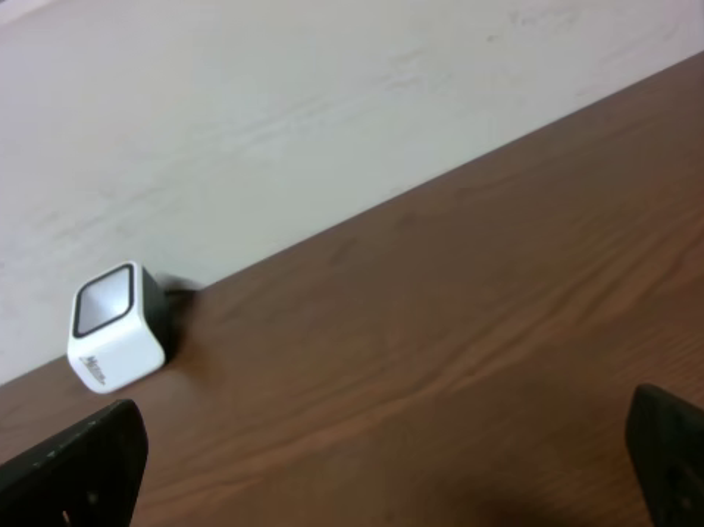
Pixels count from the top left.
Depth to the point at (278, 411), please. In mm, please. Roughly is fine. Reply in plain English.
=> 379 millimetres or so.
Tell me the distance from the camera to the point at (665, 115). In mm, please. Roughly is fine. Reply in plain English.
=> 500 millimetres from the camera.
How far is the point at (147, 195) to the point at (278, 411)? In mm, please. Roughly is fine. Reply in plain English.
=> My estimate is 339 millimetres.
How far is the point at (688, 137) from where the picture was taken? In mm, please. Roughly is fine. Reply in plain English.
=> The camera is 446 millimetres from the point at (688, 137).
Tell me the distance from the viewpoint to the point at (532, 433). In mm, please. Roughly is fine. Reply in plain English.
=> It's 268 millimetres away.
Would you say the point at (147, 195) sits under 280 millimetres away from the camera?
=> no
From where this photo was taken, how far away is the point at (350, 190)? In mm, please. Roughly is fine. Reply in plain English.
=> It's 609 millimetres away.
